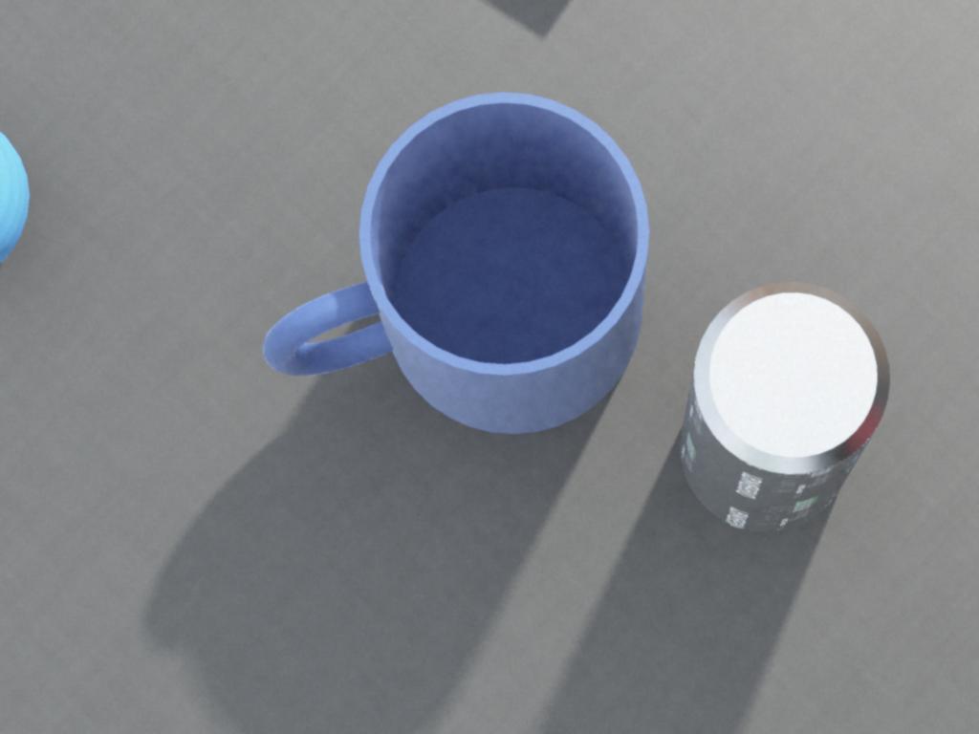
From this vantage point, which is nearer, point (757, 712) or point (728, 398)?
point (728, 398)

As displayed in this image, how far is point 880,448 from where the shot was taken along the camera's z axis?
92.2 cm

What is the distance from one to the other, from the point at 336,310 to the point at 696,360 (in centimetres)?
11.1

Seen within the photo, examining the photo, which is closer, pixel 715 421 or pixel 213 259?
pixel 715 421

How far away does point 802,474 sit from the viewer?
791mm

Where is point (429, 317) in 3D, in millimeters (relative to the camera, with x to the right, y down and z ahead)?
(-19, -16, 930)

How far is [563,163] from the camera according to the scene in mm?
891

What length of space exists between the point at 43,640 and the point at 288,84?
195 millimetres

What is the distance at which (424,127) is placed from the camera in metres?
0.837

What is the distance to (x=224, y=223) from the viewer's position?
942 mm

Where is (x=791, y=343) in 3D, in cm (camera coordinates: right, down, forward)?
(8.1, -0.6, 79.3)

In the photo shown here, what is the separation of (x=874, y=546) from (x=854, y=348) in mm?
140

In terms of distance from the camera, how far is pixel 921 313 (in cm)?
92.9

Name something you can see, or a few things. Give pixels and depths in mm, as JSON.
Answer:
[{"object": "mug", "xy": [491, 267], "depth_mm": 932}]

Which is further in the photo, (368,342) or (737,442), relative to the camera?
(368,342)

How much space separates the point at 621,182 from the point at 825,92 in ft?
0.411

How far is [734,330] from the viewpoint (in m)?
0.794

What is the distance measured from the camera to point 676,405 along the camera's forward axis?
0.927m
